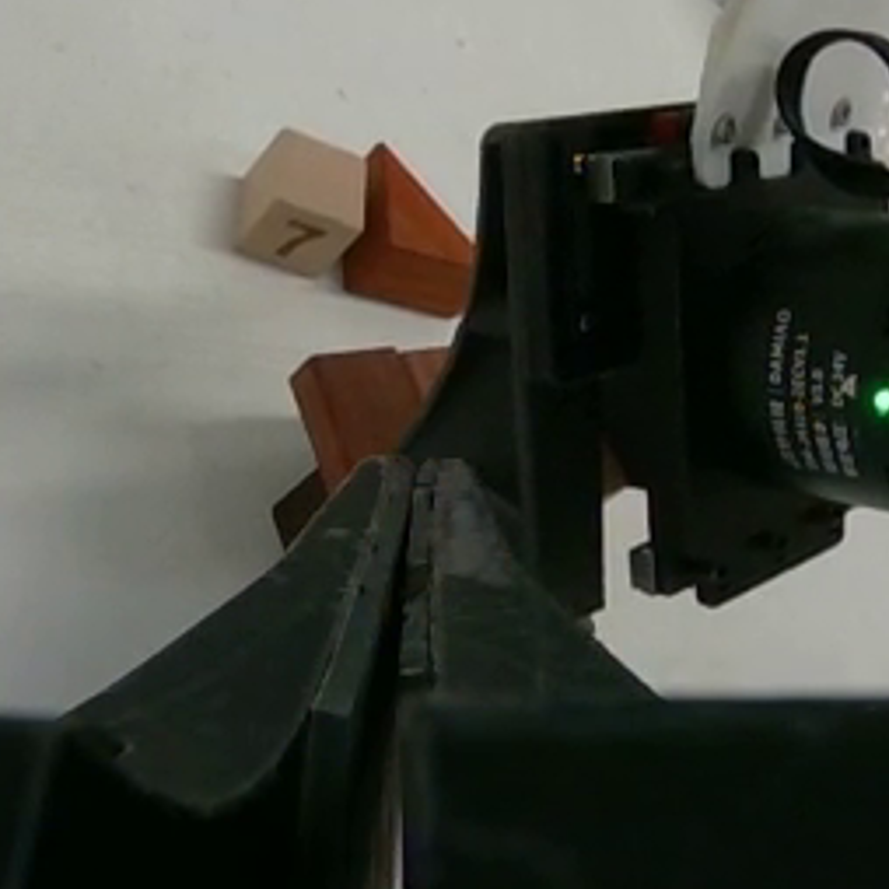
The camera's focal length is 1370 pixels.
Please check if the tan cube's width goes beyond 48 mm.
no

distance from camera to the tan cube? Use a full sentence.
The estimated depth of the tan cube from the camera is 399 mm.

